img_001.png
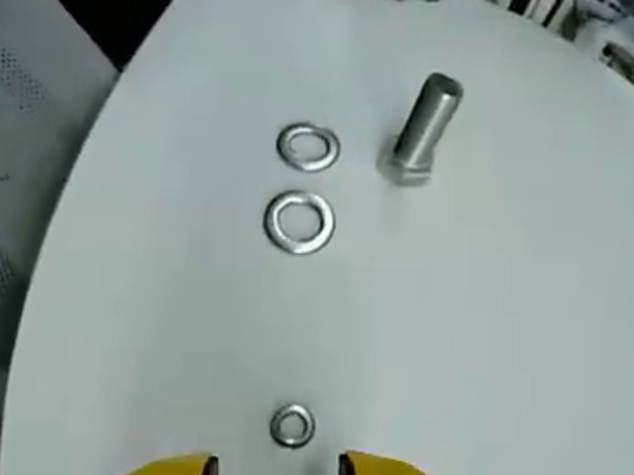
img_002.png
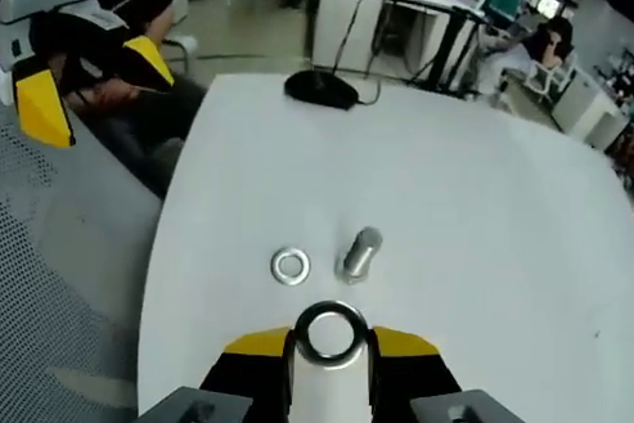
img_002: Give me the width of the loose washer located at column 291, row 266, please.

3.7 centimeters

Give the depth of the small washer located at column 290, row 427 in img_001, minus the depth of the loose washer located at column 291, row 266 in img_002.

-9.4 centimeters

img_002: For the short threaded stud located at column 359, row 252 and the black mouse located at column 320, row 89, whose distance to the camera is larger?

The black mouse

